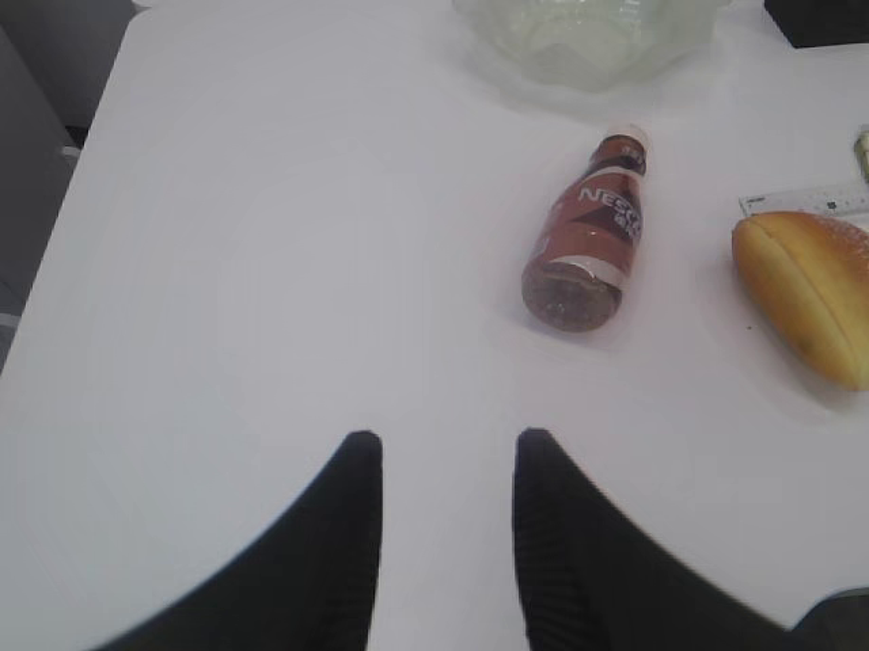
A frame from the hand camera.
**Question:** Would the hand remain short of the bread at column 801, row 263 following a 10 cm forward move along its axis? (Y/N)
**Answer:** Y.

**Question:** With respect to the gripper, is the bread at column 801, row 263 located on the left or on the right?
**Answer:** Right.

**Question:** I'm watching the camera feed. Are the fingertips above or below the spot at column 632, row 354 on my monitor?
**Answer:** Below.

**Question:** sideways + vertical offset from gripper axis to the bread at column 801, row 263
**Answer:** Right: 19.7 cm and down: 4.0 cm.

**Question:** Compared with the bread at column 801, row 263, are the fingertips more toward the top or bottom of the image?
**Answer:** Bottom.

